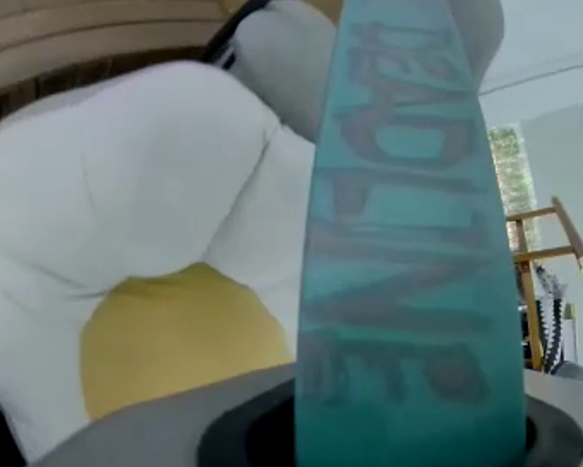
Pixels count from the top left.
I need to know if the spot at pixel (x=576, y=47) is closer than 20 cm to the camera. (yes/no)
No
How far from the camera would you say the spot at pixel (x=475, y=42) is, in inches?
17.3
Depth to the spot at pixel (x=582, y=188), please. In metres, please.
0.541
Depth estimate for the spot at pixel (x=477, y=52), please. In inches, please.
17.8
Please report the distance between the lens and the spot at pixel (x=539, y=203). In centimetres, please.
68.8
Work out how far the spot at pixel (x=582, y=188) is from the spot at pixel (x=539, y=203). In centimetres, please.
18.3
